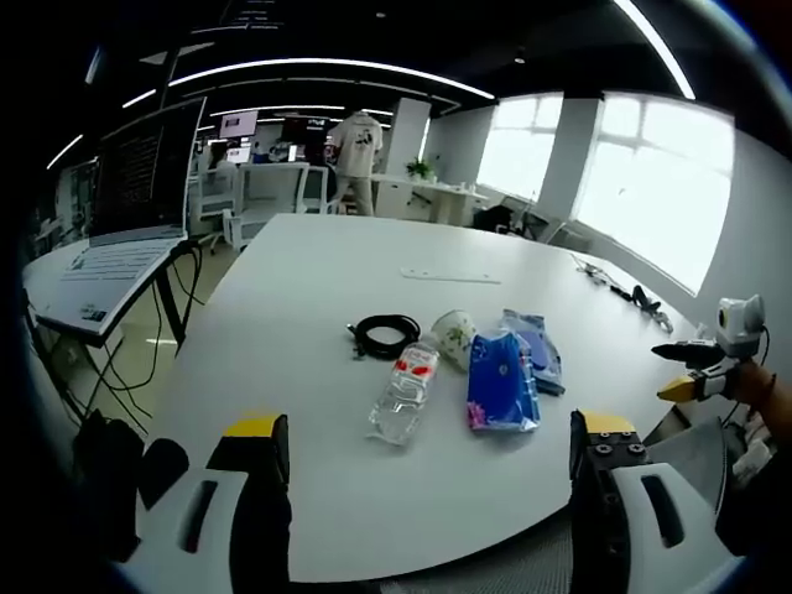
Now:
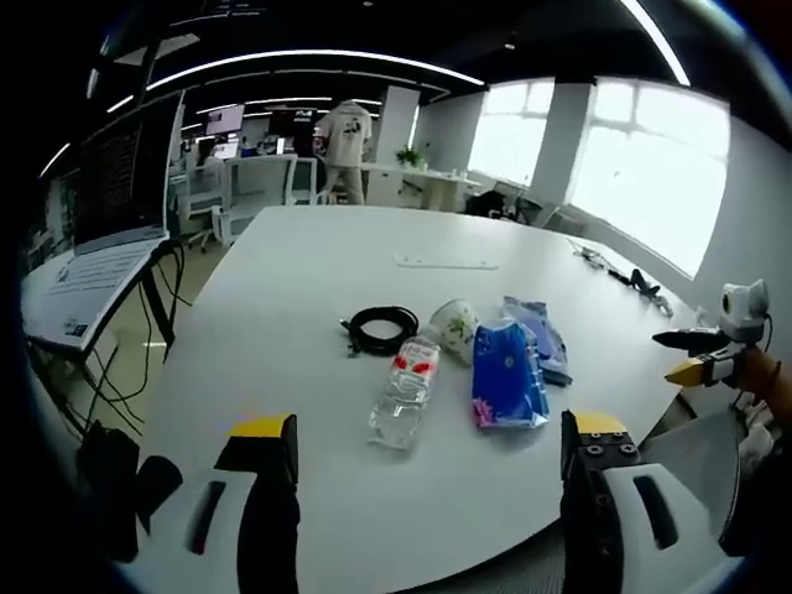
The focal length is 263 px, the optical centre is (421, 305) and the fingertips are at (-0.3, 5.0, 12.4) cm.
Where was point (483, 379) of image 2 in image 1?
[478, 384]
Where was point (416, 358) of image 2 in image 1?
[416, 362]
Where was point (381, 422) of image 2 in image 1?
[381, 418]
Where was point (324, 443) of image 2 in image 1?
[326, 436]
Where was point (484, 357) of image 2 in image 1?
[479, 363]
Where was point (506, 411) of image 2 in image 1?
[498, 415]
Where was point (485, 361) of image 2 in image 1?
[480, 368]
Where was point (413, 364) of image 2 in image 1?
[413, 367]
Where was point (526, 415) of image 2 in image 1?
[516, 419]
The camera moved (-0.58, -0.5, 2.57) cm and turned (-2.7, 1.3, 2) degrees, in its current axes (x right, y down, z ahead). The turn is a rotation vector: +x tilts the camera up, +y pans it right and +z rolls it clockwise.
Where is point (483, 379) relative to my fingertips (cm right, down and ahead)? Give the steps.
Same point in image 1: (478, 384)
Lens distortion: too large to triangulate
Estimated depth ≈ 30.9 cm
Right of the camera ≈ 7.6 cm
Down from the camera ≈ 9.1 cm
Offset = (right, down, depth) - fingertips = (7.6, 9.1, 30.9) - (-0.3, 5.0, 12.4) = (7.9, 4.1, 18.5) cm
If I closed now, would that point be between the fingertips? no
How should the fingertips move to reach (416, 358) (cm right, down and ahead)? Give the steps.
Same point in image 1: (416, 362)
Lens distortion: small
Without the rotation = (416, 362) rotated by (2.7, -1.3, -2) degrees = (412, 349)
Disparity in y = 349 - 358 = -9 px, too small to triangulate
Estimated depth ≈ 29.0 cm
Right of the camera = (x - centre x) × depth / focal length = (416 - 421) × 29.0 / 263 = -0.6 cm
Down from the camera = (y - centre y) × depth / focal length = (358 - 305) × 29.0 / 263 = 5.8 cm
Offset = (right, down, depth) - fingertips = (-0.6, 5.8, 29.0) - (-0.3, 5.0, 12.4) = (-0.3, 0.8, 16.6) cm
If I closed now, would that point be between the fingertips? no
